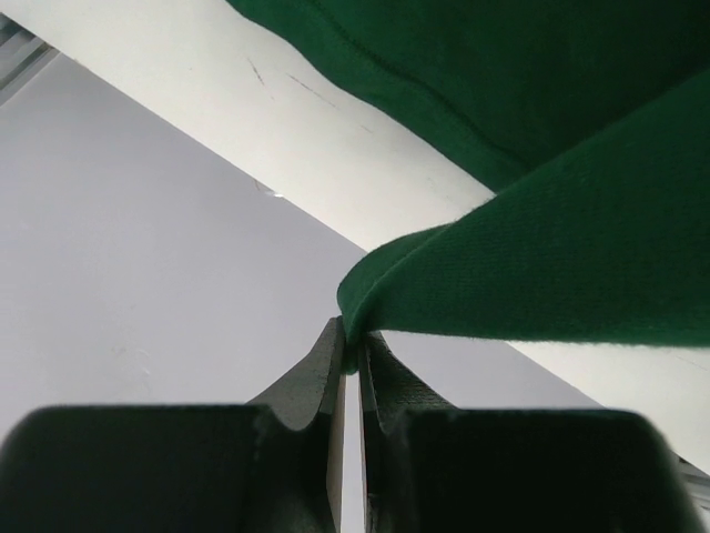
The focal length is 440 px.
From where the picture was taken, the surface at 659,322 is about 8 centimetres away.
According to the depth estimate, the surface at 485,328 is 10 centimetres from the camera.
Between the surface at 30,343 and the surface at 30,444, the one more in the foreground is the surface at 30,444.
